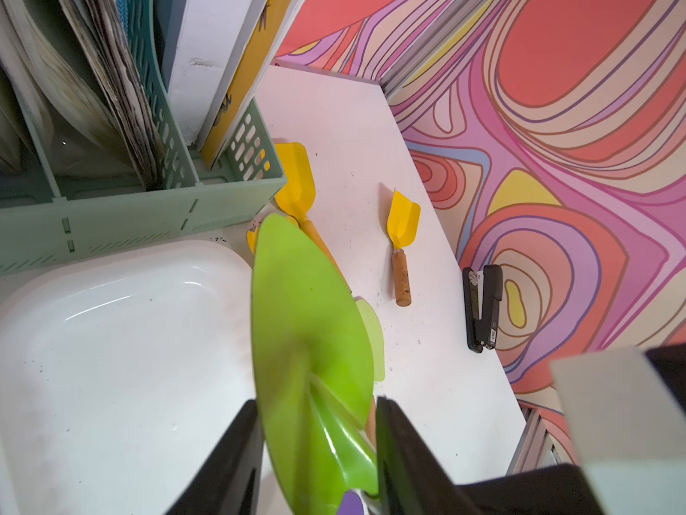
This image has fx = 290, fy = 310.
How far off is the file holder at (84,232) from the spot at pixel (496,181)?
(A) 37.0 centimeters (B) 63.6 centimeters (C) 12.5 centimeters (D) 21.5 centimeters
B
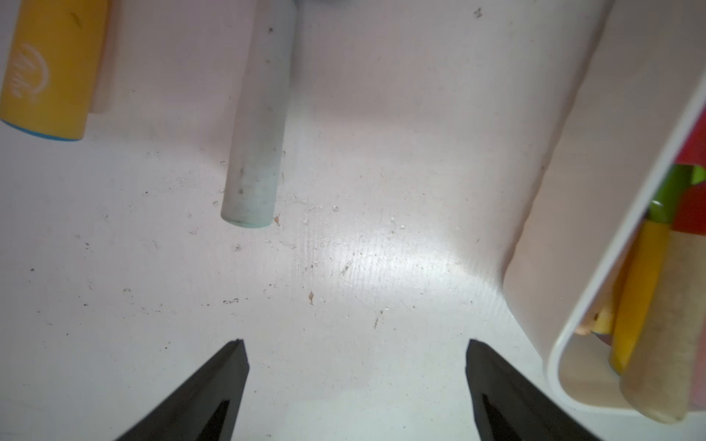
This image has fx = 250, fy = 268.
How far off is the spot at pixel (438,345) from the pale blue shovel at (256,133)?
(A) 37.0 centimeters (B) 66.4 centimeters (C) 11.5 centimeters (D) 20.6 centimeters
D
